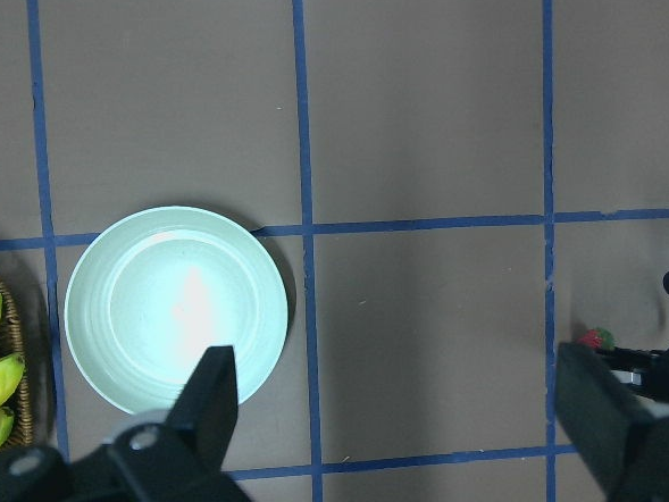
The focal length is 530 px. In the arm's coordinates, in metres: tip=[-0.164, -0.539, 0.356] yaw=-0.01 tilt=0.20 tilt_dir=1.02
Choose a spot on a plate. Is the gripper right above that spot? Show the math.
Plate: at (174, 281)
Spot straight below the gripper: (340, 254)
Offset right in the picture: about -0.156 m
Offset up in the picture: about -0.022 m
Picture right, in the arm's axes = (cos(yaw), sin(yaw)) = (cos(-0.01), sin(-0.01)) = (1.000, -0.010)
Picture up, in the arm's axes = (-sin(yaw), cos(yaw)) = (0.010, 1.000)
Move = offset right * picture right + offset up * picture up = -0.156 * (1.000, -0.010) + (-0.022) * (0.010, 1.000) = (-0.156, -0.020) m
New position = tip + move = (-0.164, -0.539) + (-0.156, -0.020) = (-0.320, -0.559) m
Length of the move = sqrt((-0.156)^2 + (-0.020)^2) = 0.157 m
Lined up (within 0.02 m)? 0.157 >= 0.02, so no
